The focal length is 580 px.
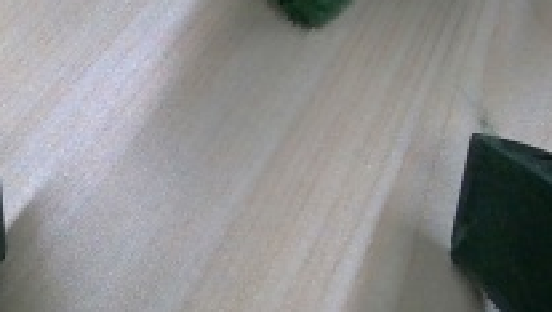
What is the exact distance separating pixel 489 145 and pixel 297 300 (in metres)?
0.04

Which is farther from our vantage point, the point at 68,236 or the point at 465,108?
the point at 465,108

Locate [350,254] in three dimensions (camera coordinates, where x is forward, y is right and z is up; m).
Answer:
(0.108, 0.013, -0.018)

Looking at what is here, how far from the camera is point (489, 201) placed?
0.09 metres

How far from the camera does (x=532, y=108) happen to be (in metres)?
0.13

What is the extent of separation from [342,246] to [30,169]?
0.197 ft

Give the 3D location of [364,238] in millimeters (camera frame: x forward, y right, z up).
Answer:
(110, 15, -15)

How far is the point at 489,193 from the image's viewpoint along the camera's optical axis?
8.8cm

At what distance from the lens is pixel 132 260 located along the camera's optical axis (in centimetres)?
10.1

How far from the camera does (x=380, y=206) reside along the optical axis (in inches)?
4.45

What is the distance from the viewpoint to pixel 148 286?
100mm

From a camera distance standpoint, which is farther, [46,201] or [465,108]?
[465,108]

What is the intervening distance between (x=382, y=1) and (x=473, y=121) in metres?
0.03

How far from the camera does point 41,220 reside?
0.10 meters

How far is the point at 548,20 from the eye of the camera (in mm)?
139

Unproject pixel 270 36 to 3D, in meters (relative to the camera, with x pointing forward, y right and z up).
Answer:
(0.126, -0.001, 0.026)

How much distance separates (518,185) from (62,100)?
82 mm

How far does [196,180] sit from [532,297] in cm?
5.7

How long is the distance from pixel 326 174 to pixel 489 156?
0.03 meters

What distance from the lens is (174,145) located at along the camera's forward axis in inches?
4.40

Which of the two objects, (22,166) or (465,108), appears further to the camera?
(465,108)
